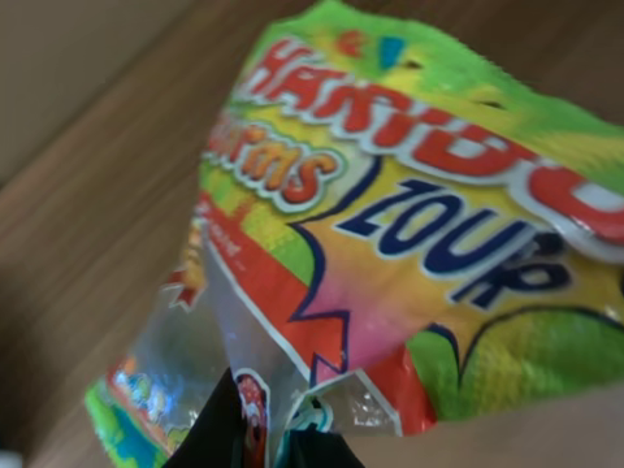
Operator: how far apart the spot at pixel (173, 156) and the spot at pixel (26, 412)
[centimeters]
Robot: about 18.4 centimeters
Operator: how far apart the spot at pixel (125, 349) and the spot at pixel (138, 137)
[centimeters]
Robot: about 15.2 centimeters
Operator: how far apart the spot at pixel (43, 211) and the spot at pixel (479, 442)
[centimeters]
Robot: about 30.3 centimeters
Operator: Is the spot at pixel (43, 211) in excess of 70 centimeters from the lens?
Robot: no
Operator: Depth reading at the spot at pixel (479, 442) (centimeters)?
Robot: about 22.0 centimeters
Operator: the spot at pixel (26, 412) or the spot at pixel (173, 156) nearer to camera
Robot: the spot at pixel (26, 412)
